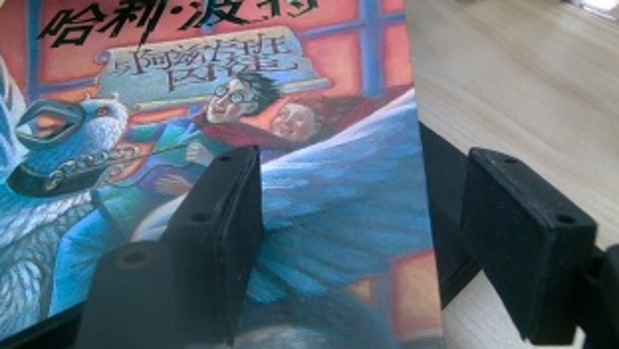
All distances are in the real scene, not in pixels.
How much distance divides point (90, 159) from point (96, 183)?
11 mm

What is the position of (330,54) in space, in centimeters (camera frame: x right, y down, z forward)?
(0.6, -3.5, 12.3)

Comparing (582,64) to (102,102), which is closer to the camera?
(102,102)

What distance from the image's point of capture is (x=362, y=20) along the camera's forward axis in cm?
13.0

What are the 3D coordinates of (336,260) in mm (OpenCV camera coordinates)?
(5, 17, 87)

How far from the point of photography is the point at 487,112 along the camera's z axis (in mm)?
179

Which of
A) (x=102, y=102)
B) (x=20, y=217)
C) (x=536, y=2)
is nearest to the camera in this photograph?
(x=20, y=217)

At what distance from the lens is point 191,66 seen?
0.136m

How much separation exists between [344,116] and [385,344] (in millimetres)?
52

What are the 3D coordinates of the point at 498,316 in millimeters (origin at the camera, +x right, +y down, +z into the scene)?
(61, 46, 139)

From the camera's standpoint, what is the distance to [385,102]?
104mm

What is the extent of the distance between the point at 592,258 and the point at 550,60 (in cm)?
15.1

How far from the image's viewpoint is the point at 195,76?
0.433ft

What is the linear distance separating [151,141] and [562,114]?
6.18 inches

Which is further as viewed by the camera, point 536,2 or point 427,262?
point 536,2

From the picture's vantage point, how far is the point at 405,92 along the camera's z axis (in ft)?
0.343

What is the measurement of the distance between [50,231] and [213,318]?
0.183ft

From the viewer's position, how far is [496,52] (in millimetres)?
195

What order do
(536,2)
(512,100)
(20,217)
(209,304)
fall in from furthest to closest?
1. (536,2)
2. (512,100)
3. (20,217)
4. (209,304)

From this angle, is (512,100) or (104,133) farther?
(512,100)

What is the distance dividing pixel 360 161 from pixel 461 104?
0.352 feet

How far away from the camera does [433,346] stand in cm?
7.5

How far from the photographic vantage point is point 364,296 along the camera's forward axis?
8.3cm
